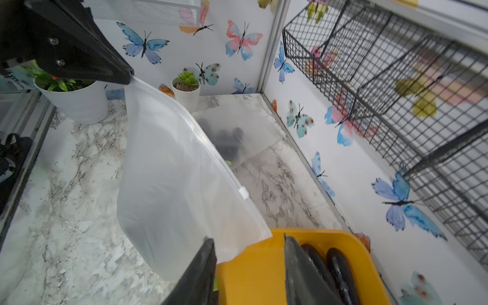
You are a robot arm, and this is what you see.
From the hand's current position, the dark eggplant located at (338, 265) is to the right.
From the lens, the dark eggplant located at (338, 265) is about 36.1cm away.
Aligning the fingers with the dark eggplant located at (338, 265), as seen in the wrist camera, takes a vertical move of 27.4cm down.
